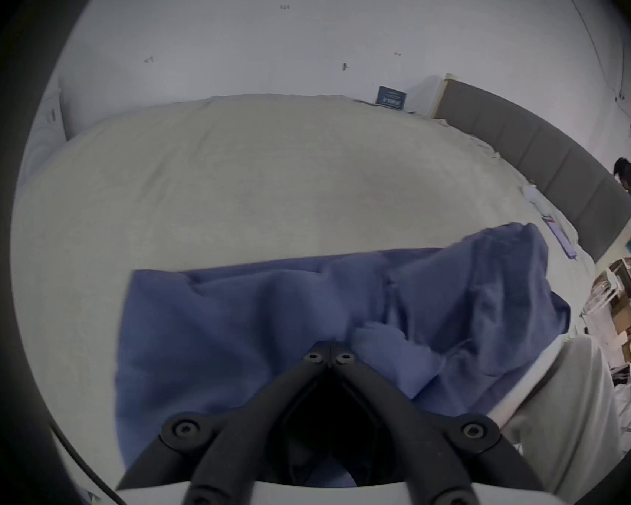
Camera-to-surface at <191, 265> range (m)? It's about 0.156 m away.
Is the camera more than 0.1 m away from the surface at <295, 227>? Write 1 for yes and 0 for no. 1
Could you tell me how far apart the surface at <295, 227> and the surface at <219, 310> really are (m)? Roughly 0.106 m.
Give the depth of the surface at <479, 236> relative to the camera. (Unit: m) Its depth is about 0.173 m.
